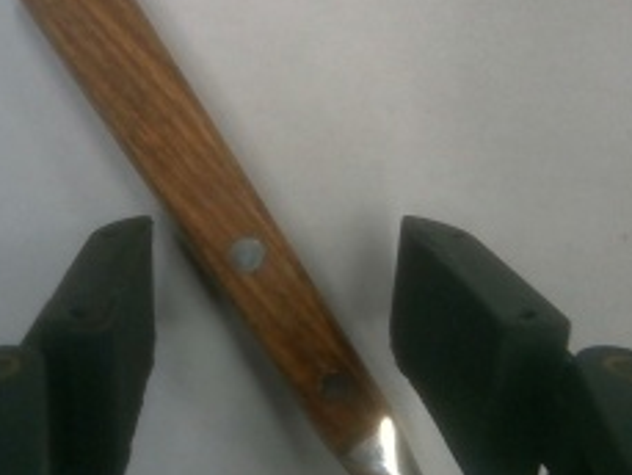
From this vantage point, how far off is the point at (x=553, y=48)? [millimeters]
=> About 122 millimeters
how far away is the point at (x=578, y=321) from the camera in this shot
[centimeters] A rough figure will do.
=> About 13 centimeters
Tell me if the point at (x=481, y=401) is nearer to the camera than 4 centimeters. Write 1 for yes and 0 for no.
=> 0
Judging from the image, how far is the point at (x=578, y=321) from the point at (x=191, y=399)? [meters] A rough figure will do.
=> About 0.08 meters
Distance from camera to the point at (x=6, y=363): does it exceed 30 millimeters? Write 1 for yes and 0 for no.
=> 1
